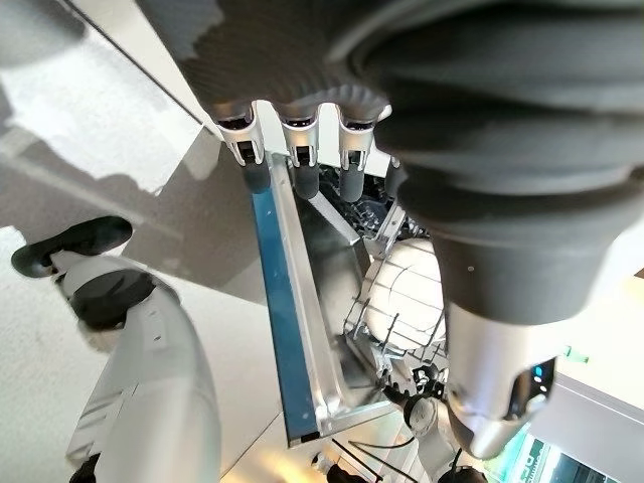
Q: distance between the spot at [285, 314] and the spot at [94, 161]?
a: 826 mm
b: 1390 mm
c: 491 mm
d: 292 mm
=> c
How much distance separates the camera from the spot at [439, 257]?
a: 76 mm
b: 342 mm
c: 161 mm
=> a
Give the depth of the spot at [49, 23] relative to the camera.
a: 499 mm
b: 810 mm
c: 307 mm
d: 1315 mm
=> a
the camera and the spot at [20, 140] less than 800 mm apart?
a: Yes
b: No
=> a
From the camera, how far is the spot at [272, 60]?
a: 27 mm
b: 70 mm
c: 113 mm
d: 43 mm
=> b
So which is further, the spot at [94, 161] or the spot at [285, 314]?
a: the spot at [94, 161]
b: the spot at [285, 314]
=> a
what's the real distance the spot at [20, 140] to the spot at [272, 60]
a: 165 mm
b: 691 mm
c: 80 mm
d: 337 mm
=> b
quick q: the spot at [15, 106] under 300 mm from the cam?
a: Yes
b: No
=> b
